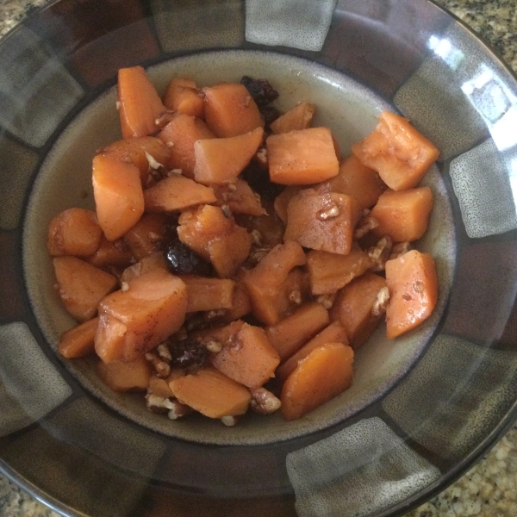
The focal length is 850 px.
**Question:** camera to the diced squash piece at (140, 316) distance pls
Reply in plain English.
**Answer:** From the lens, the diced squash piece at (140, 316) is about 11.0 inches away.

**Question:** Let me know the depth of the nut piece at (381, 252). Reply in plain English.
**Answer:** Looking through the camera, the nut piece at (381, 252) is about 12.4 inches away.

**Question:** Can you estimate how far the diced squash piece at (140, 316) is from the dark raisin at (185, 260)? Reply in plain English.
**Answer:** Measured in 3D, the distance from the dark raisin at (185, 260) to the diced squash piece at (140, 316) is 1.2 inches.

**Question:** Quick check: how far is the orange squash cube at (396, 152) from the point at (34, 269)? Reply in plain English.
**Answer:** The segment joining the orange squash cube at (396, 152) and the point at (34, 269) has a length of 5.4 inches.

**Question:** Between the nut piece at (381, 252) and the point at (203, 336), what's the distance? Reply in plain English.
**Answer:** The direct distance between the nut piece at (381, 252) and the point at (203, 336) works out to 2.9 inches.

